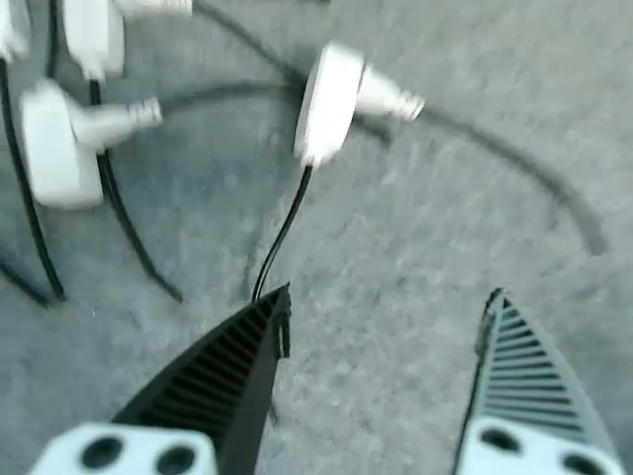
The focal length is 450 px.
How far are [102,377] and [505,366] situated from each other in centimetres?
27.4

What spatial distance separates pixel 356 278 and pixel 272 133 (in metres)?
0.120

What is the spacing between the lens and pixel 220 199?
0.305m

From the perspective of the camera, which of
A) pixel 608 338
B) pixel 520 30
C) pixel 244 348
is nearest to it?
pixel 244 348

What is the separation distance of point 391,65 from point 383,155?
2.67 inches

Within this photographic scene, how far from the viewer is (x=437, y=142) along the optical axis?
0.858 ft

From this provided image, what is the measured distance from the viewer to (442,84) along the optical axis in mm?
274

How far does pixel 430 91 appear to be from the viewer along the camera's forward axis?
0.905ft

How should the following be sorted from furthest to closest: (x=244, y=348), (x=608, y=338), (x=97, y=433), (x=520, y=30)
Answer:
1. (x=520, y=30)
2. (x=608, y=338)
3. (x=244, y=348)
4. (x=97, y=433)

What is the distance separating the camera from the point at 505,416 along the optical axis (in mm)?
81

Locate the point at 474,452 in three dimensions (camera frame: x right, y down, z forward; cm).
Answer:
(2.5, 3.4, 7.1)

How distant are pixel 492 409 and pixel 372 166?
0.666 ft

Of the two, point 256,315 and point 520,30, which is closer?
point 256,315

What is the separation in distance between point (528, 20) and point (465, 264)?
6.33 inches

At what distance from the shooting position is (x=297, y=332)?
0.824 feet

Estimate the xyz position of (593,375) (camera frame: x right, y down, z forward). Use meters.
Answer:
(0.119, 0.060, 0.192)

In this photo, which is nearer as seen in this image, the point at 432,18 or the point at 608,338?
the point at 608,338

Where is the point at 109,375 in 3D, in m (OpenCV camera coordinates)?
(-0.134, 0.090, 0.290)

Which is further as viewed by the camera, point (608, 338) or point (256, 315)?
point (608, 338)

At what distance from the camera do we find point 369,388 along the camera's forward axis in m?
0.225

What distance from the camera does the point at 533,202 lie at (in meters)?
0.229

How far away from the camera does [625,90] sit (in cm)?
23.5

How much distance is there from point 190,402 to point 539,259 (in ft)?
0.613
